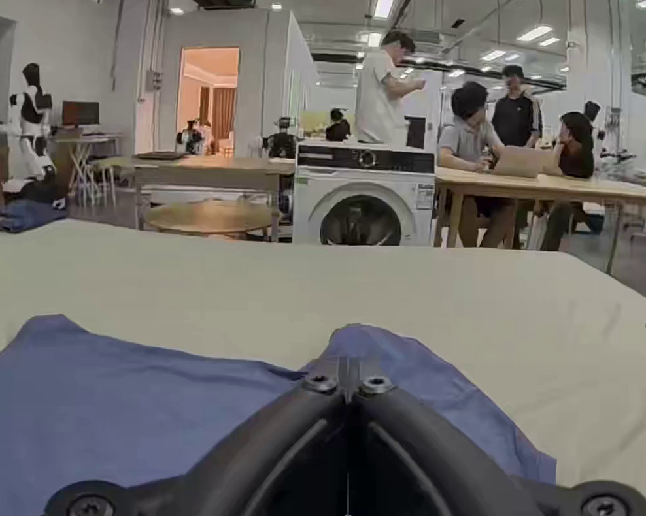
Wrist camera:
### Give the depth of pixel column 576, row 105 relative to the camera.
Roughly 518 centimeters.

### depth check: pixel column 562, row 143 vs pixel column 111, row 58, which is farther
Pixel column 111, row 58.

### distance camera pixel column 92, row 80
Roughly 486 centimeters.

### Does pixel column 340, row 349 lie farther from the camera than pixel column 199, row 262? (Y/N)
N.

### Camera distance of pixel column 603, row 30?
Roughly 440 centimeters.

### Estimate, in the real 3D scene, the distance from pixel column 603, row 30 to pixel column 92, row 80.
Roughly 890 centimeters.

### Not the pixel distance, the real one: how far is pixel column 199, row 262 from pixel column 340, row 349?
Roughly 54 centimeters.

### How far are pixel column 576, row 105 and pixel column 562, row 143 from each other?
Roughly 463 centimeters.

